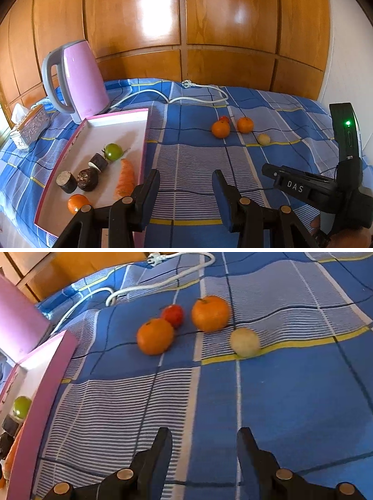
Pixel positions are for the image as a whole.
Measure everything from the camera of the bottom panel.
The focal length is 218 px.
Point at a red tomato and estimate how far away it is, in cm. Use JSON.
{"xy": [173, 315], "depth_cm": 23.5}
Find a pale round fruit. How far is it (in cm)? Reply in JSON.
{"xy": [244, 342], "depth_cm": 17.5}
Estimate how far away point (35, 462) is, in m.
0.174
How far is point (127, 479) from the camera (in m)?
0.071
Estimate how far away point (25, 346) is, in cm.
34.3
